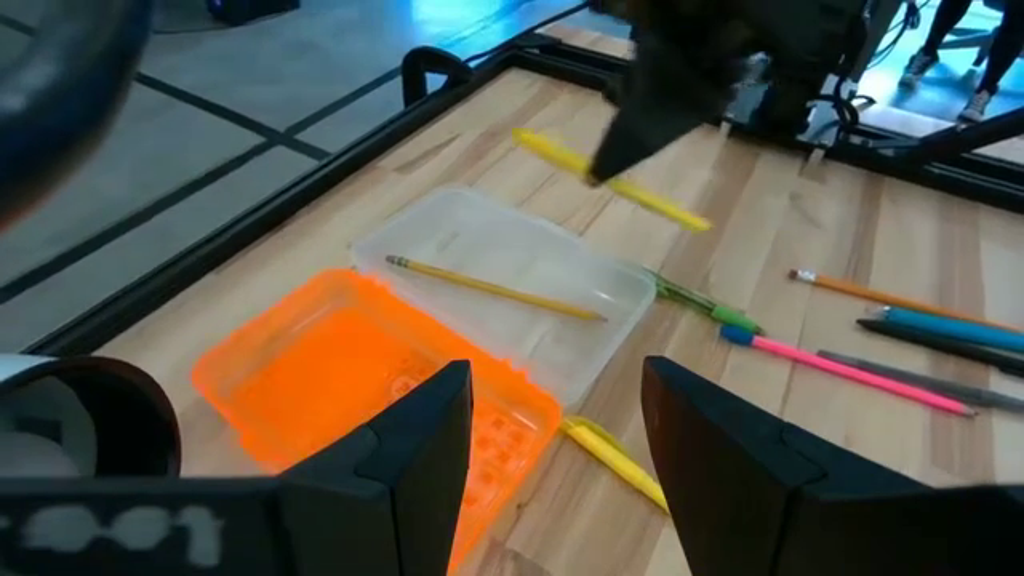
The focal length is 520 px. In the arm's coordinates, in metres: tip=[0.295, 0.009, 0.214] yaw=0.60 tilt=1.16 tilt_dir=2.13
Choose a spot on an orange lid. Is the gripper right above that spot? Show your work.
Orange lid: pixel (328, 357)
Spot straight below the gripper: below the picture
Gap right in the picture ≈ -0.128 m
Gap up in the picture ≈ 0.172 m
Picture right, in the arm's axes = (cos(yaw), sin(yaw)) = (cos(0.60), sin(0.60)) = (0.825, 0.565)
Picture up, in the arm's axes = (-sin(yaw), cos(yaw)) = (-0.565, 0.825)
Move = gap right × picture right + gap up × picture up = -0.128 × (0.825, 0.565) + 0.172 × (-0.565, 0.825) = (-0.203, 0.070) m
Target = tip + move = (0.295, 0.009) + (-0.203, 0.070) = (0.092, 0.079) m
Distance to move = √((-0.203)² + 0.070²) = 0.215 m
Lined up (within 0.02 m)? 0.215 ≥ 0.02, so no
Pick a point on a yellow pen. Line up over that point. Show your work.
Yellow pen: pixel (581, 429)
Spot straight below the gripper: below the picture
Gap right in the picture ≈ 0.050 m
Gap up in the picture ≈ 0.117 m
Picture right, in the arm's axes = (cos(yaw), sin(yaw)) = (cos(0.60), sin(0.60)) = (0.825, 0.565)
Picture up, in the arm's axes = (-sin(yaw), cos(yaw)) = (-0.565, 0.825)
Move = gap right × picture right + gap up × picture up = 0.050 × (0.825, 0.565) + 0.117 × (-0.565, 0.825) = (-0.025, 0.125) m
Target = tip + move = (0.295, 0.009) + (-0.025, 0.125) = (0.270, 0.134) m
Distance to move = √((-0.025)² + 0.125²) = 0.127 m
Already lined up (within 0.02 m)? 0.127 ≥ 0.02, so no
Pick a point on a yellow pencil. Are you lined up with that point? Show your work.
Yellow pencil: pixel (404, 263)
Spot straight below the gripper: below the picture
Gap right in the picture ≈ -0.089 m
Gap up in the picture ≈ 0.270 m
Picture right, in the arm's axes = (cos(yaw), sin(yaw)) = (cos(0.60), sin(0.60)) = (0.825, 0.565)
Picture up, in the arm's axes = (-sin(yaw), cos(yaw)) = (-0.565, 0.825)
Move = gap right × picture right + gap up × picture up = -0.089 × (0.825, 0.565) + 0.270 × (-0.565, 0.825) = (-0.226, 0.172) m
Target = tip + move = (0.295, 0.009) + (-0.226, 0.172) = (0.069, 0.181) m
Distance to move = √((-0.226)² + 0.172²) = 0.284 m
Lined up (within 0.02 m)? 0.284 ≥ 0.02, so no
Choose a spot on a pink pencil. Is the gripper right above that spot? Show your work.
Pink pencil: pixel (733, 335)
Spot straight below the gripper: below the picture
Gap right in the picture ≈ 0.176 m
Gap up in the picture ≈ 0.202 m
Picture right, in the arm's axes = (cos(yaw), sin(yaw)) = (cos(0.60), sin(0.60)) = (0.825, 0.565)
Picture up, in the arm's axes = (-sin(yaw), cos(yaw)) = (-0.565, 0.825)
Move = gap right × picture right + gap up × picture up = 0.176 × (0.825, 0.565) + 0.202 × (-0.565, 0.825) = (0.031, 0.266) m
Target = tip + move = (0.295, 0.009) + (0.031, 0.266) = (0.326, 0.275) m
Distance to move = √(0.031² + 0.266²) = 0.268 m
Lined up (within 0.02 m)? 0.268 ≥ 0.02, so no
